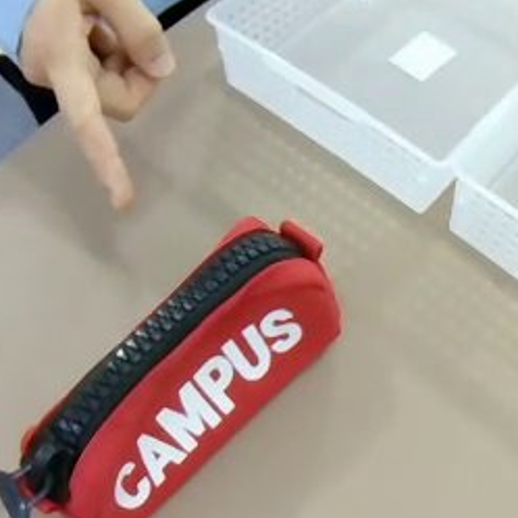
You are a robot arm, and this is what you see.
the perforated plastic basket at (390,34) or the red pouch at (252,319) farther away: The perforated plastic basket.
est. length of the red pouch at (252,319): 21 cm.
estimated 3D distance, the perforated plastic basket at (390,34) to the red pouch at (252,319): 33 cm.
